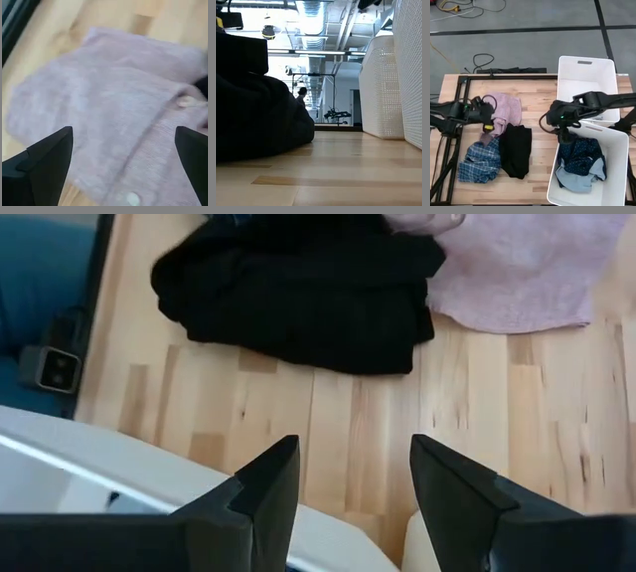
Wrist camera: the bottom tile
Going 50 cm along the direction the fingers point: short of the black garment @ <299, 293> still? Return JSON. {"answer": false}
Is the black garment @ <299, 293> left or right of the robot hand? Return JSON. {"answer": "left"}
